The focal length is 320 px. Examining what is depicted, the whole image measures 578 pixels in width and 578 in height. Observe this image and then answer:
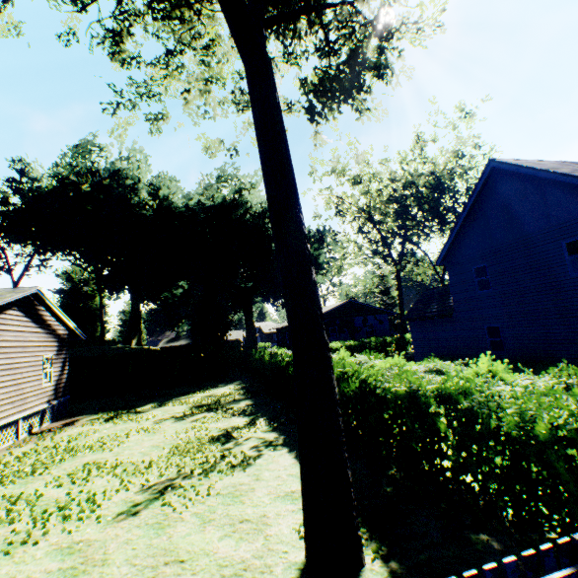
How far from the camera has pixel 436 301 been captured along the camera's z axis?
24.0 meters

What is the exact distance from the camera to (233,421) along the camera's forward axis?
42.6 ft

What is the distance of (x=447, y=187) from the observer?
3947cm

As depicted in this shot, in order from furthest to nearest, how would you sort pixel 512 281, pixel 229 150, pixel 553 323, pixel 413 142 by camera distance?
pixel 413 142 → pixel 512 281 → pixel 553 323 → pixel 229 150

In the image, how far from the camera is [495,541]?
15.5ft

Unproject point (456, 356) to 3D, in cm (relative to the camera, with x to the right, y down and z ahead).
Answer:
(1097, 442, 2115)

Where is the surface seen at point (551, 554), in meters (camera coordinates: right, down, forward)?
(2.20, 2.22, 2.75)

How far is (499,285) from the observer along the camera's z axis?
1773 centimetres

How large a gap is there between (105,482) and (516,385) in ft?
31.3

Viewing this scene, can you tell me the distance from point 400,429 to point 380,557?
198 centimetres

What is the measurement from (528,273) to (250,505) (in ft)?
55.4

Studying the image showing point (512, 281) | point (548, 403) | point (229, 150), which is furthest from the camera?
point (512, 281)

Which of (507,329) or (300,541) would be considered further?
(507,329)

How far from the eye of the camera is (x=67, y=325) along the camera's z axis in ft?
60.2

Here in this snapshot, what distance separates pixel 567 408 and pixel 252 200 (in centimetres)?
3766

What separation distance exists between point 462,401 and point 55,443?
48.4 feet

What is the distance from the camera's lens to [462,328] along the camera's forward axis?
2049cm

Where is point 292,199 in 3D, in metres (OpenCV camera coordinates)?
(0.05, -1.48, 5.20)

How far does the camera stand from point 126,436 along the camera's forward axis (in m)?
12.1

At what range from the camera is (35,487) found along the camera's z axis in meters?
8.28

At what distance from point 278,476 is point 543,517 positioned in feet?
17.4

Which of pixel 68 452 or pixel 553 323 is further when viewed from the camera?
pixel 553 323

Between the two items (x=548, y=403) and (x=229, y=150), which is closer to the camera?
(x=548, y=403)
